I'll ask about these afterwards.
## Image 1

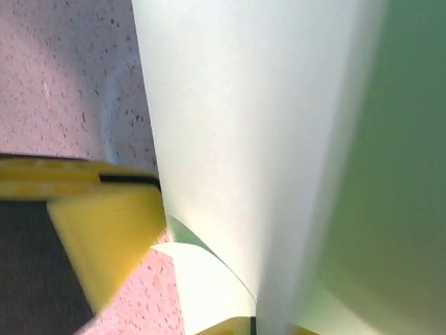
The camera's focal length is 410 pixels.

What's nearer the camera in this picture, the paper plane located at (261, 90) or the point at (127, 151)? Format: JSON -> {"result": "paper plane located at (261, 90)"}
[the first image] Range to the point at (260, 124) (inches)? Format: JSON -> {"result_in": 4.2}
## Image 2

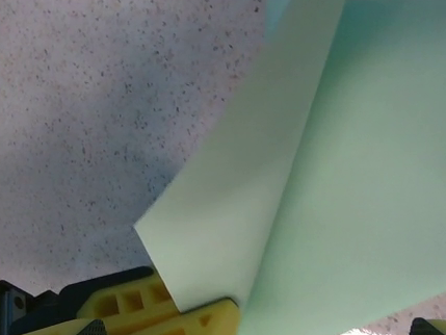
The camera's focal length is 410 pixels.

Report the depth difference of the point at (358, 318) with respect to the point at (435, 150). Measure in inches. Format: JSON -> {"result_in": 1.2}
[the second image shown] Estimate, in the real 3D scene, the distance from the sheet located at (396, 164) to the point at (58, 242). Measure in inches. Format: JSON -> {"result_in": 12.2}
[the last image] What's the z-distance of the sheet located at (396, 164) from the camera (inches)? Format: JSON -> {"result_in": 5.7}
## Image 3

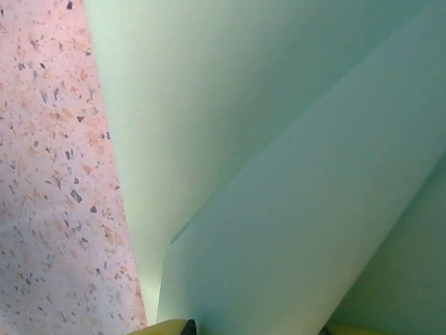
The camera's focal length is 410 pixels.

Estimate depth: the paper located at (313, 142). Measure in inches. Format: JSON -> {"result_in": 2.9}
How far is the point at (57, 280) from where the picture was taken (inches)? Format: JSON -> {"result_in": 5.8}
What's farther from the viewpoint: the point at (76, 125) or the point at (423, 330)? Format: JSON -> {"result": "point at (76, 125)"}
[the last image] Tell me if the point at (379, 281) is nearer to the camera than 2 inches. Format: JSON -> {"result": false}
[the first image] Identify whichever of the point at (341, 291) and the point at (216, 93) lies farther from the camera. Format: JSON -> {"result": "point at (216, 93)"}
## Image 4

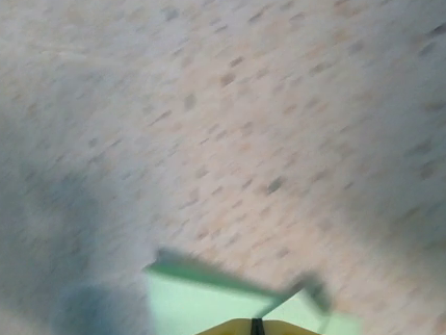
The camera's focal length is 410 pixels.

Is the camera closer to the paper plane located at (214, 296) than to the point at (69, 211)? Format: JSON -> {"result": true}
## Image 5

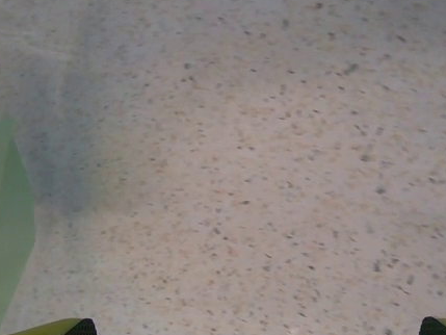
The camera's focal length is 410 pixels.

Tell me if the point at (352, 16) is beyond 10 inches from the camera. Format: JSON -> {"result": false}
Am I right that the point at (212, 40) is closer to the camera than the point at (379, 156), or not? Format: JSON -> {"result": false}
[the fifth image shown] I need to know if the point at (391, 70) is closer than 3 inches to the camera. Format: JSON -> {"result": false}
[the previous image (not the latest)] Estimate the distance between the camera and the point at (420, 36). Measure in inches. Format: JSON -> {"result_in": 3.6}
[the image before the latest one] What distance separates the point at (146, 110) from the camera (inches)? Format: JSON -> {"result_in": 6.6}
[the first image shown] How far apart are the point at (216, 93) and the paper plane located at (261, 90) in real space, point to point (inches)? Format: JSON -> {"result_in": 0.8}
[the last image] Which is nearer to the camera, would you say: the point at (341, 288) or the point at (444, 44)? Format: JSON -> {"result": "point at (444, 44)"}
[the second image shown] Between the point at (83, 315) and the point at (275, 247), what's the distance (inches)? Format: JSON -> {"result_in": 3.4}
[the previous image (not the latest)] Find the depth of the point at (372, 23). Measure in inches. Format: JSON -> {"result_in": 3.9}
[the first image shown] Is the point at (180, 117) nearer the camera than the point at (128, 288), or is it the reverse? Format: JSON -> {"result": "point at (180, 117)"}
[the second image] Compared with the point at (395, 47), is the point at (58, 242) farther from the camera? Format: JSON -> {"result": true}
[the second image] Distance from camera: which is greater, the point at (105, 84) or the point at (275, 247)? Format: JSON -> {"result": "point at (105, 84)"}
